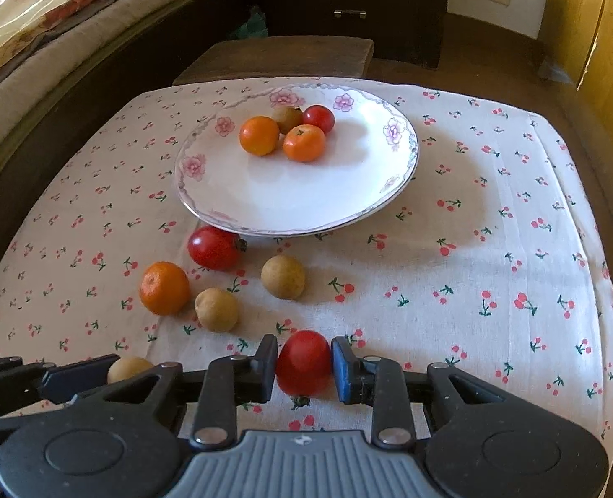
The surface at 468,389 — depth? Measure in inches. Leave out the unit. 2.9
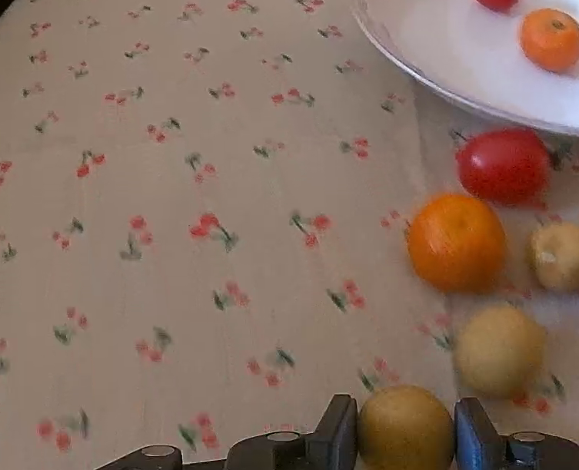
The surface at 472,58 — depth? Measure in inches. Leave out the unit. 10.2
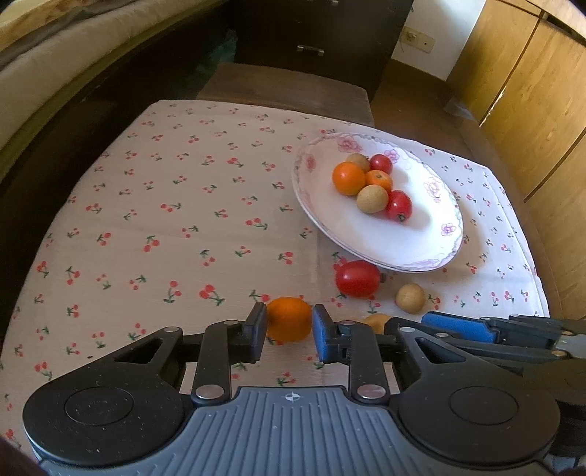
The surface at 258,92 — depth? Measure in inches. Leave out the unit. 14.8
